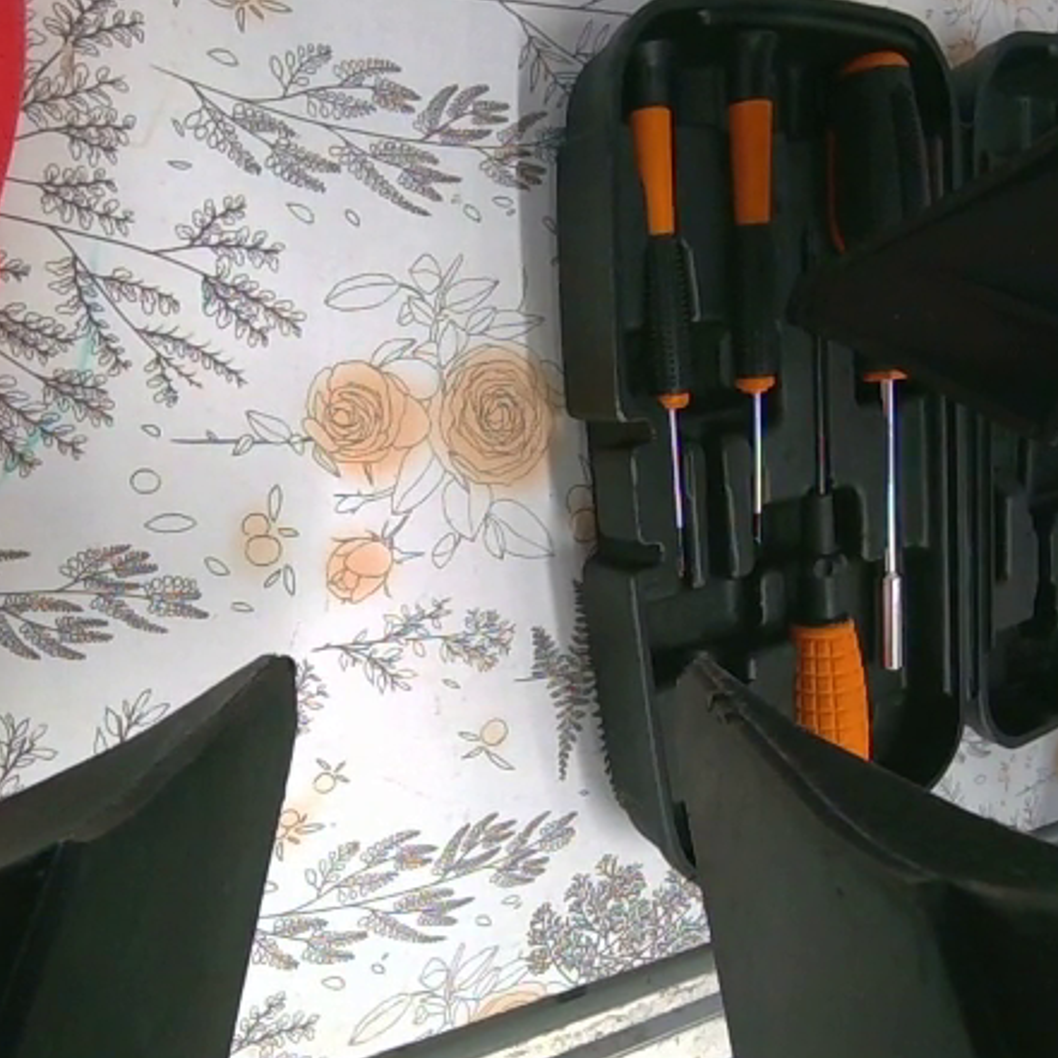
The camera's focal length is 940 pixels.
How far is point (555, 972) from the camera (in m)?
0.295
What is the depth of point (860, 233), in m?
0.288
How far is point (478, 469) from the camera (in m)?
0.258
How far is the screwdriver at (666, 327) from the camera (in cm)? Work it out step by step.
Physical span ≈ 13.9 cm
Endpoints: (648, 42), (683, 569)
Apparent span = √((683 − 648)² + (569 − 42)²) = 528 px
Depth = focal length × physical span ÷ apparent span = 940 × 13.9 ÷ 528 = 24.7 cm
